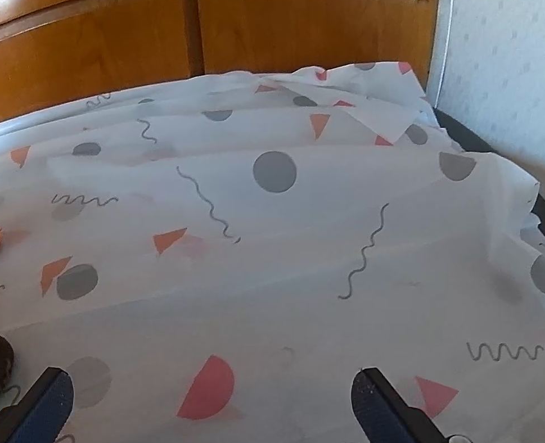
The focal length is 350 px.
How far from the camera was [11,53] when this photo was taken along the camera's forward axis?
12.35 inches

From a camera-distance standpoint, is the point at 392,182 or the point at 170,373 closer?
the point at 170,373

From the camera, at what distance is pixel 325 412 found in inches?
5.78

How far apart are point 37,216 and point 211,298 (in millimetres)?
183

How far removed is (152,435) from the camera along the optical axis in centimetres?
13.0

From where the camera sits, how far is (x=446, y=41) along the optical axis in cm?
46.7

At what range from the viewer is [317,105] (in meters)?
0.377

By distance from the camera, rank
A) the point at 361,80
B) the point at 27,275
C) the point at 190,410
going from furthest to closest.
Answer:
the point at 361,80
the point at 27,275
the point at 190,410

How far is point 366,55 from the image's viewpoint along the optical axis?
18.73 inches

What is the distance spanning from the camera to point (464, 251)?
0.759 feet

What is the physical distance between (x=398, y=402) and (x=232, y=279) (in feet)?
0.456

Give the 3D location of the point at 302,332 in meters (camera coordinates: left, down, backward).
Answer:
(-0.018, 0.059, -0.181)

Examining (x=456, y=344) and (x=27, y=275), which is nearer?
(x=456, y=344)

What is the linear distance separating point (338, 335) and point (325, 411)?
44mm

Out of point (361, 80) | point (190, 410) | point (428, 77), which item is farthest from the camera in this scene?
point (428, 77)

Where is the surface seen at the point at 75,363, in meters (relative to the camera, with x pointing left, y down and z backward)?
(0.106, 0.076, -0.154)

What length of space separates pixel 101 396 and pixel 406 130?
1.252 ft

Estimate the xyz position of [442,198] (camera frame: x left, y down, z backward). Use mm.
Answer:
(-125, -20, -231)

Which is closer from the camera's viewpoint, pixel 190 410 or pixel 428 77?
pixel 190 410

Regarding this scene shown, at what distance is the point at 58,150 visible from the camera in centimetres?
29.3

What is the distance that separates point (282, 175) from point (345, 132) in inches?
5.37

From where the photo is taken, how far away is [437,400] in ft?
0.497

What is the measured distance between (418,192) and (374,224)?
40 millimetres
